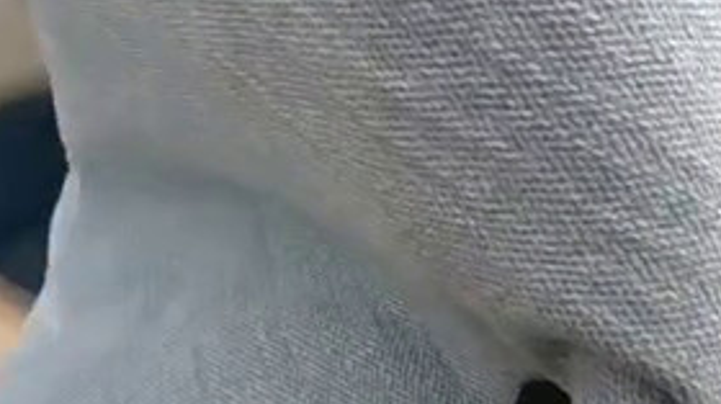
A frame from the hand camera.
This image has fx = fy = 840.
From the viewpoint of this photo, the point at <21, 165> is 73.6 centimeters away.
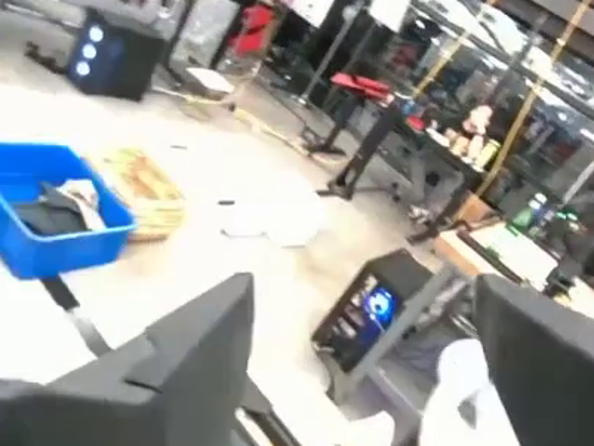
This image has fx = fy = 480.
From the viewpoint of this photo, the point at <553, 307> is 8.3 centimeters away.
